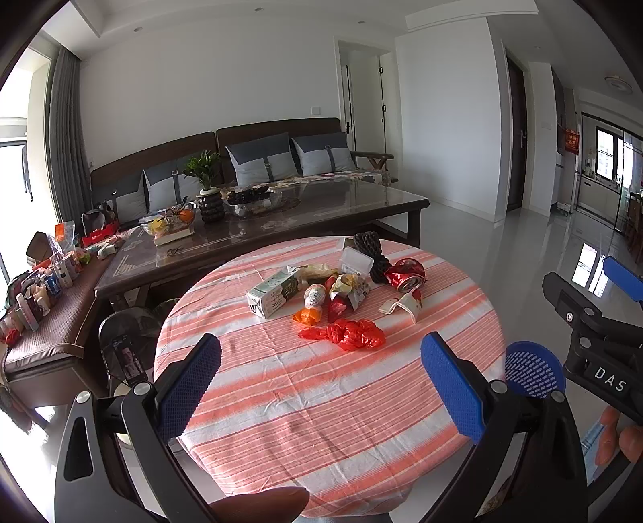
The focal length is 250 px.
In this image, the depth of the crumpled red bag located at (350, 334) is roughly 344 mm.
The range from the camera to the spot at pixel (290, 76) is 1928 mm.
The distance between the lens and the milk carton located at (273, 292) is 435 mm.
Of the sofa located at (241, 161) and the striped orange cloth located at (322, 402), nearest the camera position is the striped orange cloth.
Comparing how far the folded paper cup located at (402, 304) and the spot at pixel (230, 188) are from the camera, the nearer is the folded paper cup located at (402, 304).
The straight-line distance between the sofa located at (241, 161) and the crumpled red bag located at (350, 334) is 1998 mm.
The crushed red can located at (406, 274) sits 444 mm from the camera.
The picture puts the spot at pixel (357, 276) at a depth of 445 mm.
